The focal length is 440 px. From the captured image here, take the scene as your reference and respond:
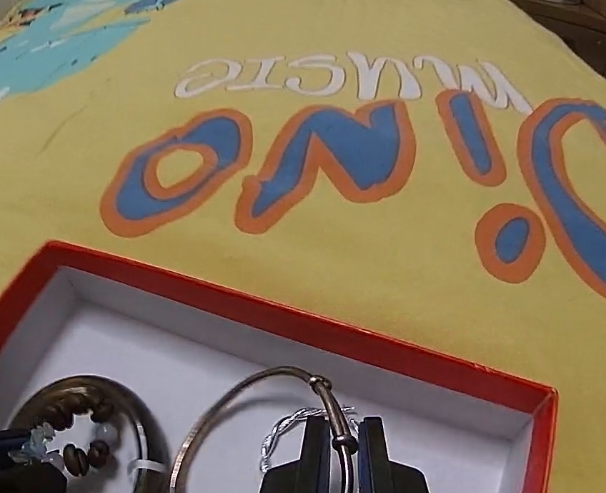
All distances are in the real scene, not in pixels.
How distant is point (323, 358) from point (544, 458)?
0.076 m

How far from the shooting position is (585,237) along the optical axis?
0.189 m

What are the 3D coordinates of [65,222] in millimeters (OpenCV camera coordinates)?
(-137, -19, 229)

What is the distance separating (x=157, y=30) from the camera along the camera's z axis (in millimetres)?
517

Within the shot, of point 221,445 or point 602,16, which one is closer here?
point 221,445

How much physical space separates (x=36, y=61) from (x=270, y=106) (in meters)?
0.484

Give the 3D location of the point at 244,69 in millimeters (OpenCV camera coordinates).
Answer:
(-53, -154, 360)

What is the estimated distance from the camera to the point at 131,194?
239mm

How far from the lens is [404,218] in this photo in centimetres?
20.1

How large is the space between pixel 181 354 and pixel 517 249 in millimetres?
151

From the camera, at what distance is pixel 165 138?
27.9 centimetres

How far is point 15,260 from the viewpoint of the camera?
8.38 inches

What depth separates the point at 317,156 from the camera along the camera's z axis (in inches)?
9.57

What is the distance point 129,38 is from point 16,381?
1.638 ft

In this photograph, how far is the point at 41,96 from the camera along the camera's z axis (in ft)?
1.305

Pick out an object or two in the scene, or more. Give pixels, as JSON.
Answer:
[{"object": "thin silver hoop", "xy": [205, 430]}]

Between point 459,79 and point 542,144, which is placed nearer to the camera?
point 542,144

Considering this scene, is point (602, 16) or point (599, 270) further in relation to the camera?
point (602, 16)
